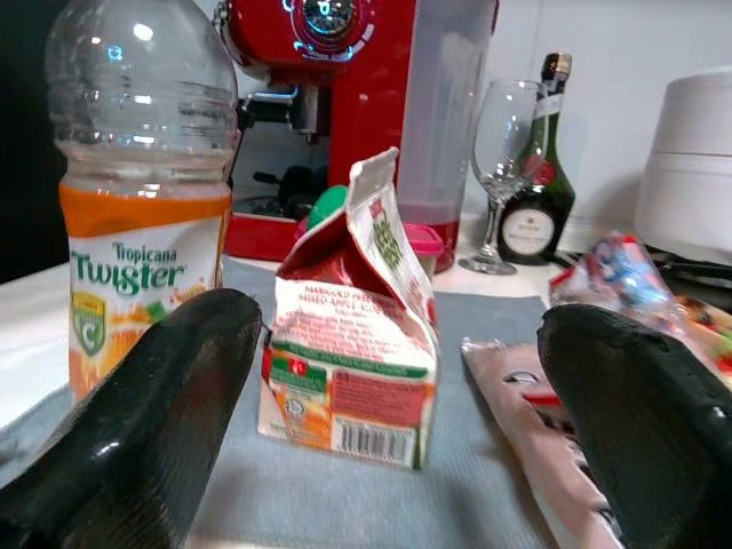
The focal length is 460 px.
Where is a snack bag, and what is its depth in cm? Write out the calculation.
Pixel: (349, 363)
Edge pixels: (337, 451), (384, 152)
Span in the image = √((384 - 337)² + (451 - 152)²) = 303 px
Actual span ≈ 11.4 cm
Depth = focal length · actual span / span in the image = 460 · 11.4 / 303 = 17.3 cm
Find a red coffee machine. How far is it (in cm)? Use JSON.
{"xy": [374, 74], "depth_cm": 41.0}
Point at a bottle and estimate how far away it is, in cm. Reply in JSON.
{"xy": [141, 77], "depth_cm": 13.5}
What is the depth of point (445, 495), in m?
0.162
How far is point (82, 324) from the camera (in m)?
0.150
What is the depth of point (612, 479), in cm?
8.0
